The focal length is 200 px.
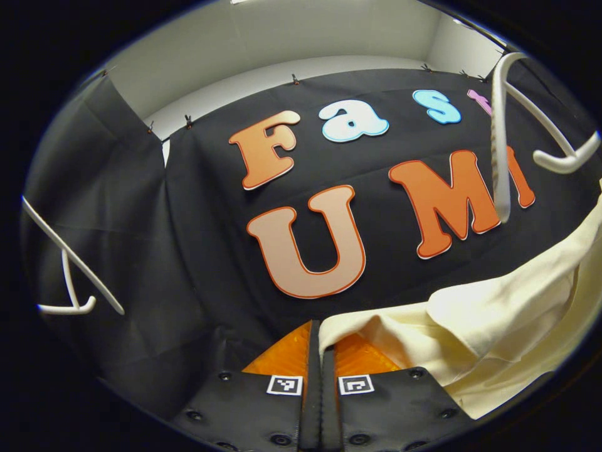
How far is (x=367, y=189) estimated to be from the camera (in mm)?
509

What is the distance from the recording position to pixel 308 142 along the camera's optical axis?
0.588 meters

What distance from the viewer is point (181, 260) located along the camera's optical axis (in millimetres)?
611

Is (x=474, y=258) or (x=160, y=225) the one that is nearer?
(x=474, y=258)

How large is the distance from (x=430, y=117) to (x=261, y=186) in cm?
61.2

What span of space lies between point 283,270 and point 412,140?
22.97 inches

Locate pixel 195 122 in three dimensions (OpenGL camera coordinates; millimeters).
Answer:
(-521, 555, -746)

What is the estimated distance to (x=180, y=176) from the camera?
683 millimetres

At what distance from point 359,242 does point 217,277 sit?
1.533 feet

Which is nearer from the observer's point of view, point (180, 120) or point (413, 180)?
point (413, 180)

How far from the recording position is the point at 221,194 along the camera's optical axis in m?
0.662

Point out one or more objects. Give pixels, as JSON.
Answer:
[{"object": "cream garment", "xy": [508, 319]}, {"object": "white hanger", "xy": [500, 125]}]

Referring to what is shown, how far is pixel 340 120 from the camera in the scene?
22.18 inches

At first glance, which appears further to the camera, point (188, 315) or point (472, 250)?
point (188, 315)

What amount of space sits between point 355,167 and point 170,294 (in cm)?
71.6

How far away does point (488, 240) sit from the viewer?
37.0 cm

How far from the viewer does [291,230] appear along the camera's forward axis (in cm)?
57.0

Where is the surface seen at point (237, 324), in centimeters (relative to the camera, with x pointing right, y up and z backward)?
(-21.8, -36.7, -57.3)
